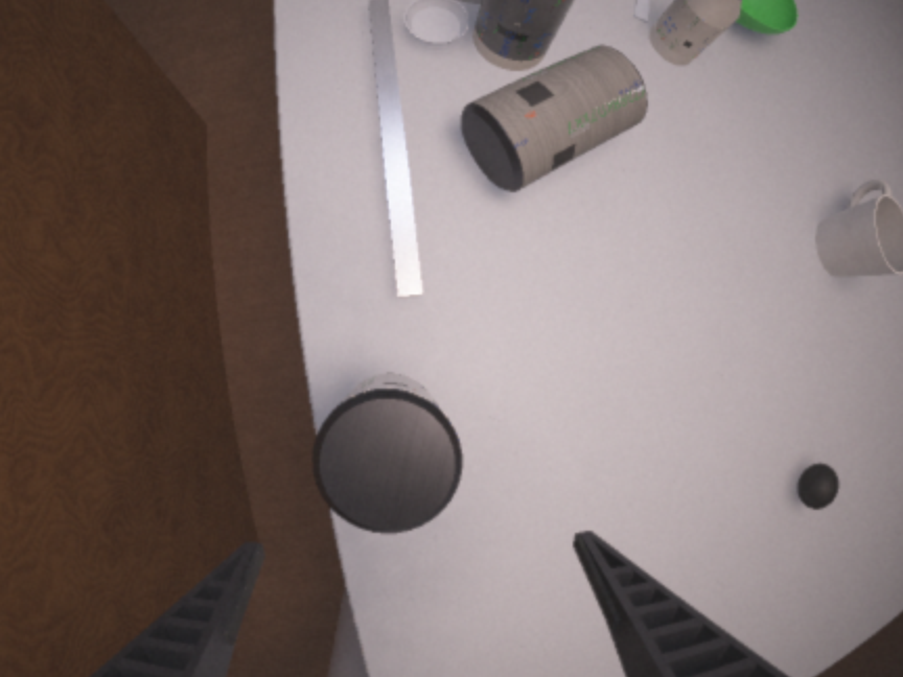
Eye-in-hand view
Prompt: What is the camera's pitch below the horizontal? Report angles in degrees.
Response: 83

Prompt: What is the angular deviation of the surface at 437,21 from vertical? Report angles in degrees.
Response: 90

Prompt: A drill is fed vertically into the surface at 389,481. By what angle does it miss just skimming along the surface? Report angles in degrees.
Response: 90

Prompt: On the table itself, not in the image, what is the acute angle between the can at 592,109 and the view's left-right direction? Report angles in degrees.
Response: 33

